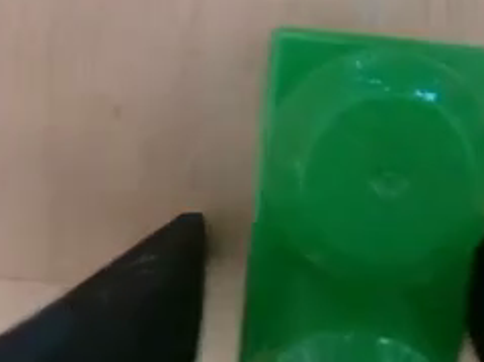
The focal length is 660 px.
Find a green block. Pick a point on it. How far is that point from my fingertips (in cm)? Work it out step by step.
Where the fingertips would meet: at (333, 255), depth ~ 11.0 cm
Green block: at (373, 255), depth ~ 7.6 cm
Ahead = object depth - fingertip depth = 7.6 - 11.0 = -3.4 cm
Right of the fingertips ~ 0.1 cm
Down from the fingertips ~ -0.6 cm
Total distance = sqrt(ahead**2 + right**2 + down**2) = sqrt((-3.4)**2 + 0.1**2 + (-0.6)**2) = 3.5 cm
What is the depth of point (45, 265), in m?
0.11
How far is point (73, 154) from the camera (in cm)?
10.8
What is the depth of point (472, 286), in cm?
10.1
